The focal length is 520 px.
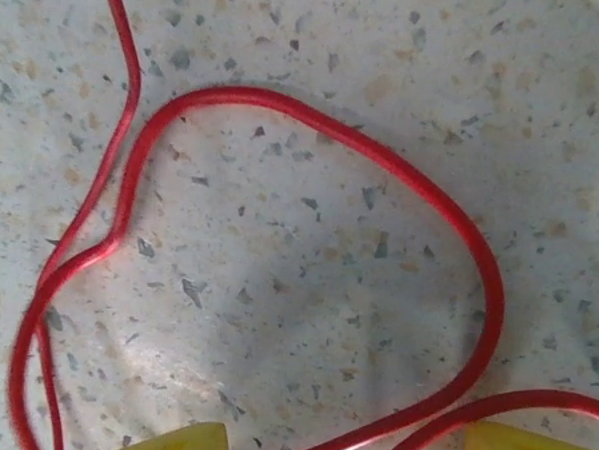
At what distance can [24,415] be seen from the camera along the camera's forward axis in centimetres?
11.5

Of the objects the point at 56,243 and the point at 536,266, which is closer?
the point at 536,266

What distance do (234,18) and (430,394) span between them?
74 millimetres

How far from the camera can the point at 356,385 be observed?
0.09 metres

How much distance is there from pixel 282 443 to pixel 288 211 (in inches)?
1.79

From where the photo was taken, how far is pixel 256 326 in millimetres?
98

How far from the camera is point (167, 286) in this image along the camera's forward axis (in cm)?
10.2

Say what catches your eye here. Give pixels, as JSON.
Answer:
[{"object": "red strand", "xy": [484, 278]}]

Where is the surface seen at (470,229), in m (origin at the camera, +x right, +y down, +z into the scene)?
(0.028, 0.001, 0.085)

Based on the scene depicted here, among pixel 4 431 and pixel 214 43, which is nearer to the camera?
pixel 214 43

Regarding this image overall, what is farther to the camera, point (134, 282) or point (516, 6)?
point (134, 282)

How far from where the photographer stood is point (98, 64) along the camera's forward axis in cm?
9.9

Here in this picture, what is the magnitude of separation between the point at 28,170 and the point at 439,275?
81mm

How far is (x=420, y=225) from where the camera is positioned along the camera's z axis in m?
0.09

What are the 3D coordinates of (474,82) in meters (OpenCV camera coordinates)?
(0.028, -0.023, 0.082)

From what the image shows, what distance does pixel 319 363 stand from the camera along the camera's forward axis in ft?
0.31

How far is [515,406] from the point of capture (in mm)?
87

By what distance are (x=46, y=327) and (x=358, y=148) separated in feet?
0.24
